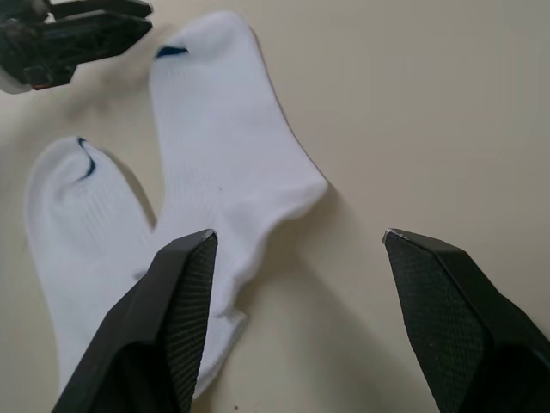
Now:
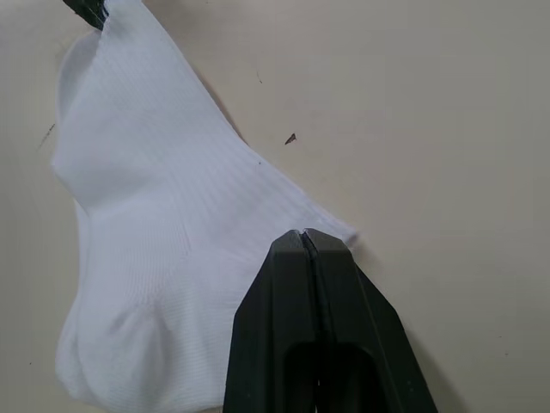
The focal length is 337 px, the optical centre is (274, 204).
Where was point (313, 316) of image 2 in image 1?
on the gripper
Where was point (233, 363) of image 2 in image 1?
on the gripper
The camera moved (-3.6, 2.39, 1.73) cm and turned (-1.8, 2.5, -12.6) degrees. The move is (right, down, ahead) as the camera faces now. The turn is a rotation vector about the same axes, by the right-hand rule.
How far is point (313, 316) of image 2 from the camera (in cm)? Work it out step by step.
Same point in image 1: it moves with the camera, so can't triangulate
Estimated depth ≈ 6.2 cm
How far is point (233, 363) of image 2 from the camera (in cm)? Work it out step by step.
Same point in image 1: it moves with the camera, so can't triangulate
Estimated depth ≈ 5.8 cm
